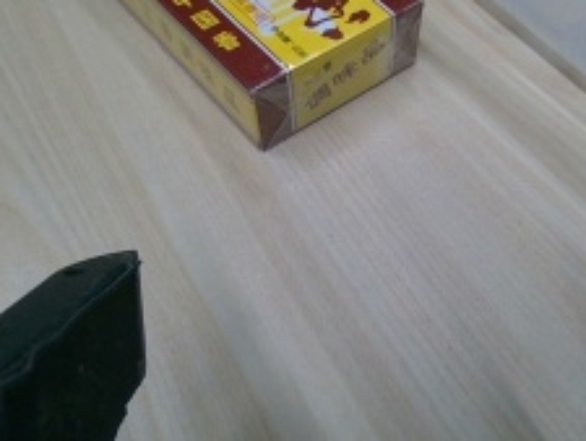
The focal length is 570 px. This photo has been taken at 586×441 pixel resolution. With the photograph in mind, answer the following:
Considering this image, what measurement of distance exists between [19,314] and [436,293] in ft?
0.31

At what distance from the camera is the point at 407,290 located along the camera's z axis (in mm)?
136

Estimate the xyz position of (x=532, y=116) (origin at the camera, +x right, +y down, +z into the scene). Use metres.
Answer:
(0.071, -0.031, 0.163)

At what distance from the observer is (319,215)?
0.15 meters

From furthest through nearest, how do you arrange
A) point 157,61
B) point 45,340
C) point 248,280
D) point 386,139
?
point 157,61
point 386,139
point 248,280
point 45,340

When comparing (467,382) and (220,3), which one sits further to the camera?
(220,3)

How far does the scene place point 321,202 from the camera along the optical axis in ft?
0.50

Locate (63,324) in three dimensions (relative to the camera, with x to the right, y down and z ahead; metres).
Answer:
(-0.027, 0.012, 0.069)

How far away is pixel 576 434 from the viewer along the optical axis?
11.5cm

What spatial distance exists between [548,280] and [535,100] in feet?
0.20

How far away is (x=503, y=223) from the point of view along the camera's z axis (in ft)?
0.47

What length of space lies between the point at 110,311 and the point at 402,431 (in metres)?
0.07

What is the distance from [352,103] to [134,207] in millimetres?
70

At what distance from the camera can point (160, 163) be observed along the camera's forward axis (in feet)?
0.53

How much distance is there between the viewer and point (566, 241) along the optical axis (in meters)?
0.14

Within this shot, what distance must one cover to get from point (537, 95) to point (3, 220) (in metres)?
0.16

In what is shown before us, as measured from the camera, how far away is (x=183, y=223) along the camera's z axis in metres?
0.15

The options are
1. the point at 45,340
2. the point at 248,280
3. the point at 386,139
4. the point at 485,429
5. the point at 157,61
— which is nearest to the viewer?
the point at 45,340

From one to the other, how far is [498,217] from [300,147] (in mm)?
58

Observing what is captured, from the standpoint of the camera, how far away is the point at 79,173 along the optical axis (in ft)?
0.53

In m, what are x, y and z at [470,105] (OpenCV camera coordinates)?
(0.053, -0.034, 0.167)

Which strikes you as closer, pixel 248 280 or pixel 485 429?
pixel 485 429

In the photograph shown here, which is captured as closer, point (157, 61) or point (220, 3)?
point (220, 3)
